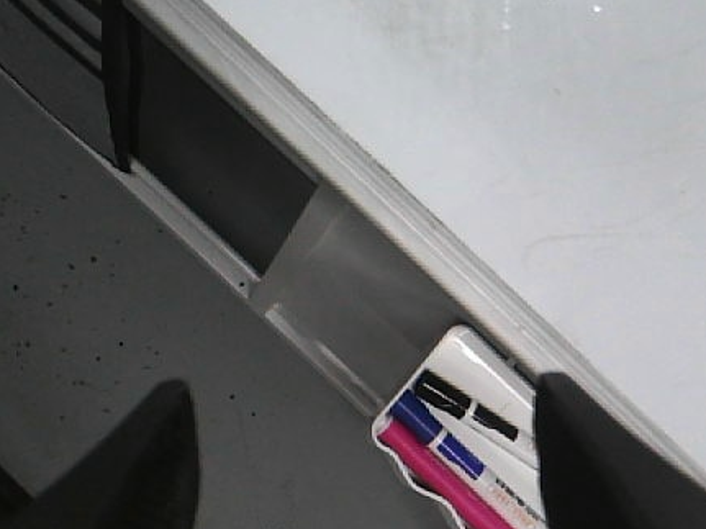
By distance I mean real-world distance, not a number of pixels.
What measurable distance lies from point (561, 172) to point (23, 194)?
961 millimetres

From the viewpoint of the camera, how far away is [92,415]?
3.436 ft

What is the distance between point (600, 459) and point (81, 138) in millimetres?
660

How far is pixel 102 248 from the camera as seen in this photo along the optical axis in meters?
1.102

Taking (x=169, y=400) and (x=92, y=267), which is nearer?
(x=169, y=400)

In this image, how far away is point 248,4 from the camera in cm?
30.7

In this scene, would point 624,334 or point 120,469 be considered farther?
point 624,334

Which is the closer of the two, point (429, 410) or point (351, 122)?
point (351, 122)

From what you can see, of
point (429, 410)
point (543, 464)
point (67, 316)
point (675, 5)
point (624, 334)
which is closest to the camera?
point (543, 464)

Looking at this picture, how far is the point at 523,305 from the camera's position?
315 mm

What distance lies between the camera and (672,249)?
0.285m

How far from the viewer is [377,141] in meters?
0.310

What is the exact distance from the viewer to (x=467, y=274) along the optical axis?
0.316 meters

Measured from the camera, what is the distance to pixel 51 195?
3.617ft

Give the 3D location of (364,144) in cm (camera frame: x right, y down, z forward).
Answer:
(0.5, -4.7, 31.3)

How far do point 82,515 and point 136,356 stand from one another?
1037 millimetres

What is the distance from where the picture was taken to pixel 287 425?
1.107 metres

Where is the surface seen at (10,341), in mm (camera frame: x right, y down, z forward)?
(-435, 97, 1045)

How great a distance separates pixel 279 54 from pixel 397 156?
0.200ft

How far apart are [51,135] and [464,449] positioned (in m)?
0.870

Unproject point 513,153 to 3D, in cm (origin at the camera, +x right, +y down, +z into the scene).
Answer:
(5.9, -4.1, 29.2)

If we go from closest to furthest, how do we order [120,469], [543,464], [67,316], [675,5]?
[120,469]
[543,464]
[675,5]
[67,316]

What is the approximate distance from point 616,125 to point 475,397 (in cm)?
22.9
